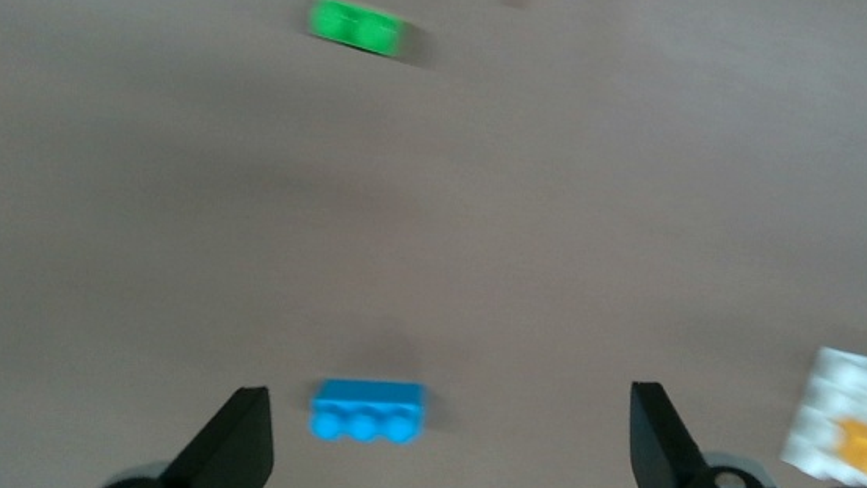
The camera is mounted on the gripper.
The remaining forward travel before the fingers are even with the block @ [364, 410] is 37 cm.
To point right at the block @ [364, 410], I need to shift 11 cm to the left and 19 cm down.
